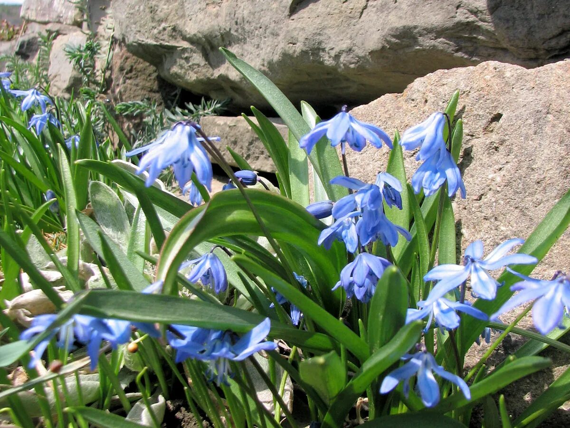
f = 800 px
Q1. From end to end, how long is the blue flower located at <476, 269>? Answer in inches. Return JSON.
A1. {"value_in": 1.6}

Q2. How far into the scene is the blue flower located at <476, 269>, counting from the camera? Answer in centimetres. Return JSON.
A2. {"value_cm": 28.6}

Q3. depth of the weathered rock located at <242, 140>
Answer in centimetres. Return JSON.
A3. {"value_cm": 75.2}

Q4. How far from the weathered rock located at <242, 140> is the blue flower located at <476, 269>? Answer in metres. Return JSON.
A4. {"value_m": 0.487}

